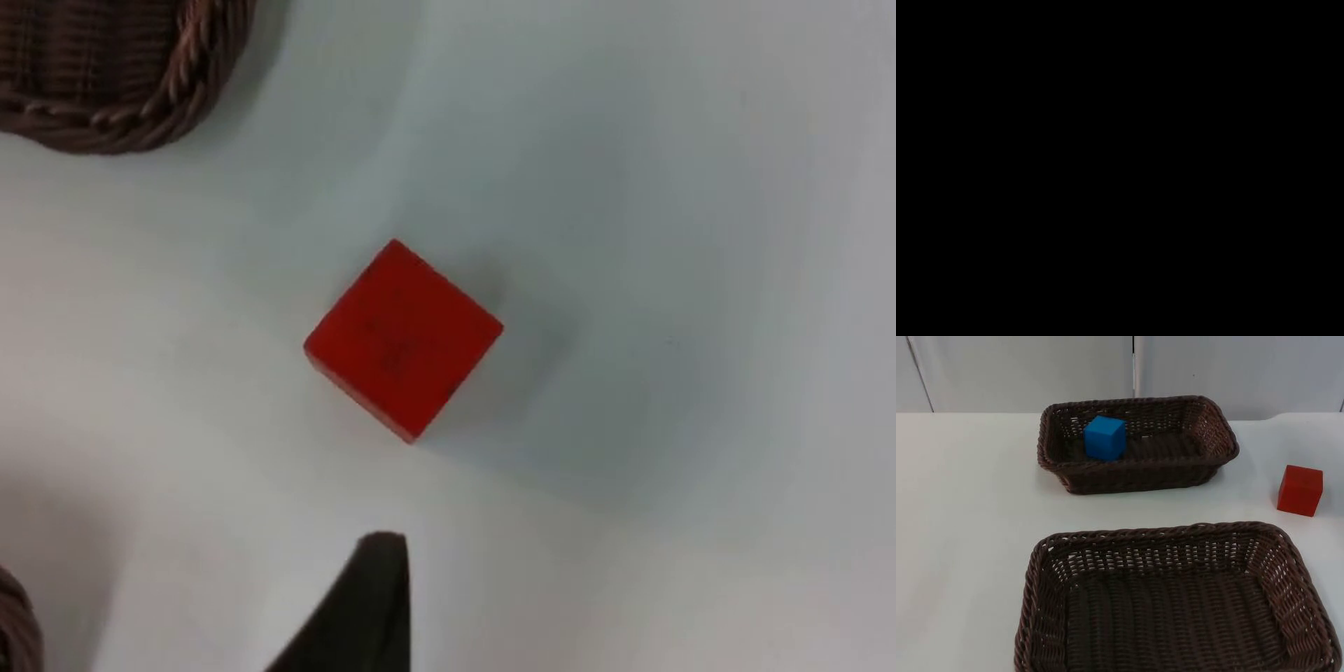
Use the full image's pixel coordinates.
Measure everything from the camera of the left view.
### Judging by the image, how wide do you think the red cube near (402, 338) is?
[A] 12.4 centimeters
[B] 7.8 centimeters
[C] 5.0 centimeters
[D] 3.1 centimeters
C

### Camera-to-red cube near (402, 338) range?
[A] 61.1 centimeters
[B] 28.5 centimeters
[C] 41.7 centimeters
B

